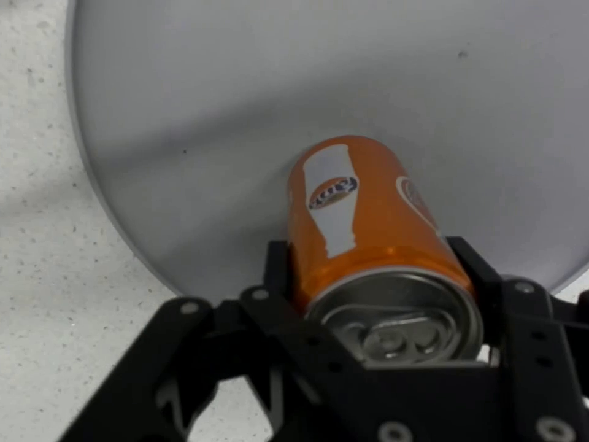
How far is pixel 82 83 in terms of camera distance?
187mm

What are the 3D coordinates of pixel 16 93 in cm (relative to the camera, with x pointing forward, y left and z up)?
(19.9, 12.6, 5.8)

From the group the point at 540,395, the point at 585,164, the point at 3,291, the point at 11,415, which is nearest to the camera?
the point at 540,395

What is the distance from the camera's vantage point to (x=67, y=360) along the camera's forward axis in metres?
0.274

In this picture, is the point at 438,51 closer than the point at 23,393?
Yes

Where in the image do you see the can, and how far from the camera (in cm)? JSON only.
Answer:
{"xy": [378, 203], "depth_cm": 15.2}

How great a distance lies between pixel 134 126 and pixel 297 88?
0.249ft

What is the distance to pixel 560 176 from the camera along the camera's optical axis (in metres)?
0.217

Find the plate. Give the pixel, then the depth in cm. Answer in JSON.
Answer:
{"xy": [181, 91], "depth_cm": 19.7}

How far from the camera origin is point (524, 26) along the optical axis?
18.8 cm

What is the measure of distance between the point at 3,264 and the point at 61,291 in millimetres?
32

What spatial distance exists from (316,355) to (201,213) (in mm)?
148

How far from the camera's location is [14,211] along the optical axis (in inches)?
8.92

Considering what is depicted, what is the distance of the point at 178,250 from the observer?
0.755 ft

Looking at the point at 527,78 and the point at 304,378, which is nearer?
the point at 304,378

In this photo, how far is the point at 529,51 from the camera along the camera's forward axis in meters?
0.192

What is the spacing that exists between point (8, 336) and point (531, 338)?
28.2cm

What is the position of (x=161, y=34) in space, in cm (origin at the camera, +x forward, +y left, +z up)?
(18.5, 5.6, 7.8)

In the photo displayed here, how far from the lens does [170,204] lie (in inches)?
8.67
